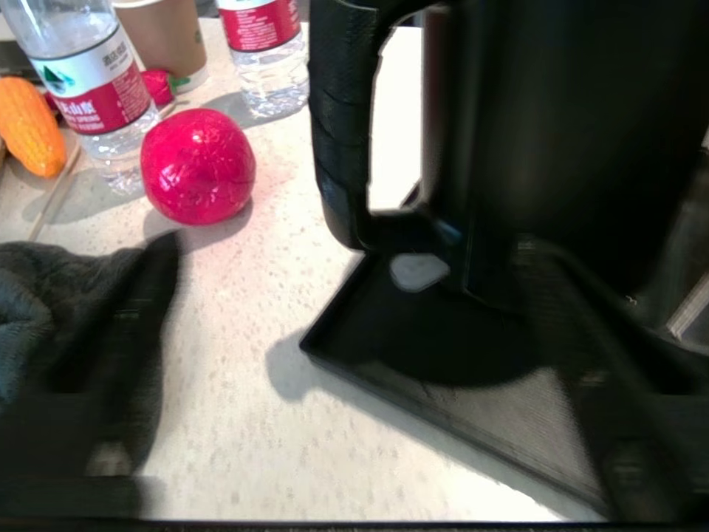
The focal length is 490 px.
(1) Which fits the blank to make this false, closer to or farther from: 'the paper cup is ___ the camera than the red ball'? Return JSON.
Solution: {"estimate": "closer to"}
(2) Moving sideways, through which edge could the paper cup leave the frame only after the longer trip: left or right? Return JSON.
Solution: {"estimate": "right"}
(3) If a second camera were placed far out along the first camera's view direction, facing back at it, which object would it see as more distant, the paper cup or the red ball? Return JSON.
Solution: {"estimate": "the red ball"}
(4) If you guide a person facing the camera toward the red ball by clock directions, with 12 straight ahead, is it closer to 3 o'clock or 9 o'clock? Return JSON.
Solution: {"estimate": "3 o'clock"}
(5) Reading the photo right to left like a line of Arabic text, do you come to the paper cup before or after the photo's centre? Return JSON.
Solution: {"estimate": "after"}
